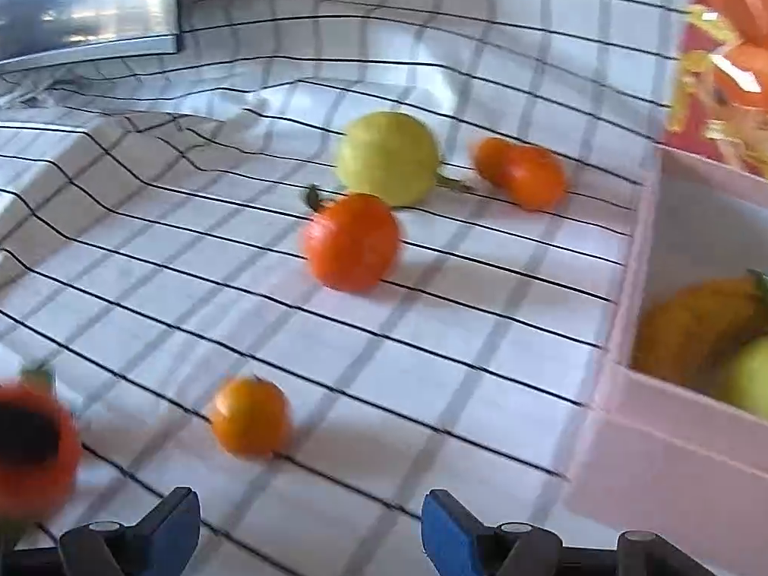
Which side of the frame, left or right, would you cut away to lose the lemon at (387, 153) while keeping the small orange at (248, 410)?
right
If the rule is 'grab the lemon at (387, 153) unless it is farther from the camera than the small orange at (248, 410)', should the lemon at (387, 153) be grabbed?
no
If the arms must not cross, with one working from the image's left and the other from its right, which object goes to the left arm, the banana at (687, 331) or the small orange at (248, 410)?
the small orange
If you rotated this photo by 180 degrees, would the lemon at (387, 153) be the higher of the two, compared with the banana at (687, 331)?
no
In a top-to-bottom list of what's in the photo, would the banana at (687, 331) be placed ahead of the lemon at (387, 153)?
no
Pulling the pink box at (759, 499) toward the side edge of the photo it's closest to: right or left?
right
